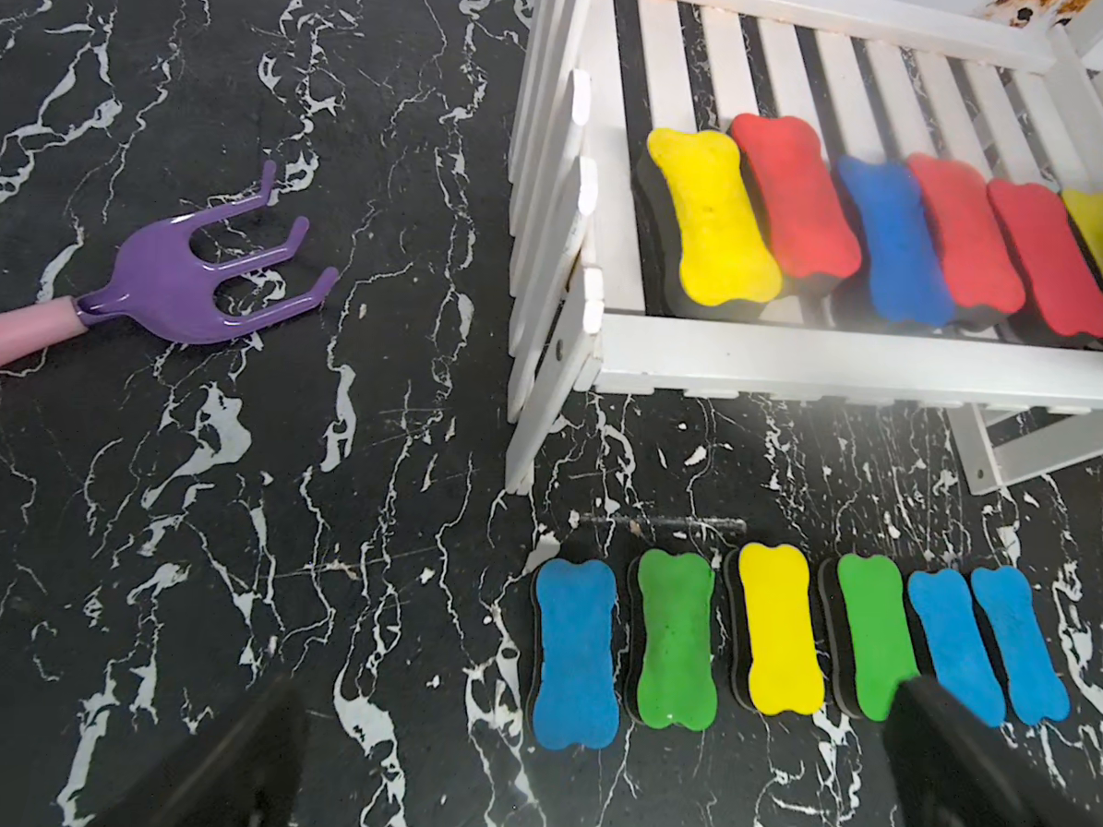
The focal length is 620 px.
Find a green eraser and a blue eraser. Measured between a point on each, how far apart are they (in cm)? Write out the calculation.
Green eraser: at (677, 690), depth ~ 27.3 cm
Blue eraser: at (573, 587), depth ~ 28.1 cm
Offset in the image plane ~ 6.1 cm
Depth offset = 28.1 - 27.3 = 0.8 cm
Total distance = sqrt(offset in the image plane**2 + depth offset**2) = sqrt(6.1**2 + 0.8**2) = 6.2 cm
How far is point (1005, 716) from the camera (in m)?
0.324
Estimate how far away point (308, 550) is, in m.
0.278
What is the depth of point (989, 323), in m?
0.238
